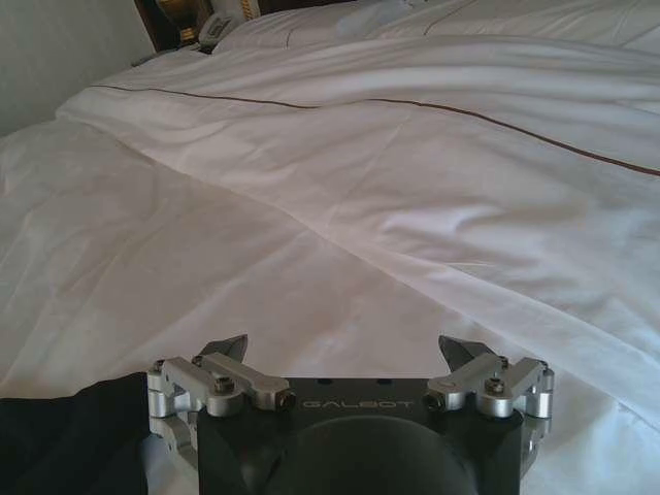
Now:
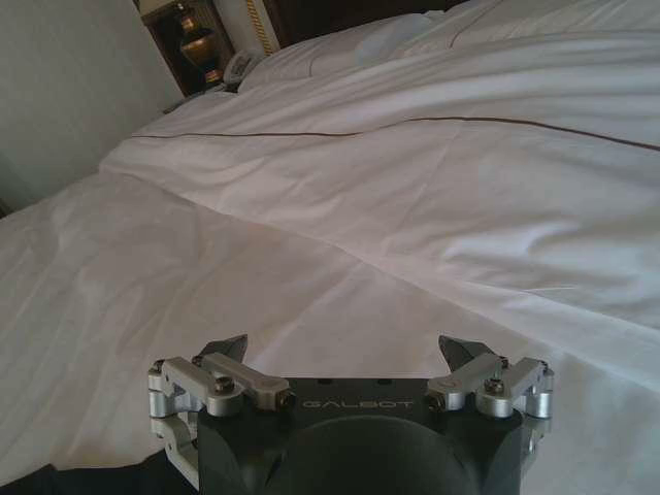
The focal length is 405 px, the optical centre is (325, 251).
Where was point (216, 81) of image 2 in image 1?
[190, 40]
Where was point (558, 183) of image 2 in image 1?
[489, 171]
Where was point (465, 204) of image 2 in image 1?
[406, 183]
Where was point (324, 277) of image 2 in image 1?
[271, 241]
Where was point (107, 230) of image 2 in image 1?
[59, 178]
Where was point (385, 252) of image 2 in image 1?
[329, 220]
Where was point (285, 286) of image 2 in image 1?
[232, 245]
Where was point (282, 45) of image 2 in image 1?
[262, 12]
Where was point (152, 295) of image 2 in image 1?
[100, 244]
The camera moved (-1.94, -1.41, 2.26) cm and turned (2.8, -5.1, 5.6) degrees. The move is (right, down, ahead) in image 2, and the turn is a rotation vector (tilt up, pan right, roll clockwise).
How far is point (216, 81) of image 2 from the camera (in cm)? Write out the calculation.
In image 1: (190, 40)
Lens distortion: small
With the camera's turn undone = (190, 40) rotated by (-2.8, 5.1, -5.6) degrees = (214, 81)
Disparity in x = 214 - 216 = -2 px, too small to triangulate
Depth by eye ~ 225.9 cm
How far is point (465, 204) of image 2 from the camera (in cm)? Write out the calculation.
In image 1: (406, 183)
Lens distortion: small
With the camera's turn undone = (406, 183) rotated by (-2.8, 5.1, -5.6) degrees = (437, 193)
Disparity in x = 437 - 465 = -28 px
Pixels from centre = 437 - 325 = 112 px
Depth = (focal length * move right - pixels from centre * move ahead) / disparity = (405 * (-1.94) - 112 * 2.26) / (-28) = (-785.7 - 253.12) / (-28) = -1038.82 / (-28) = 37.1 cm
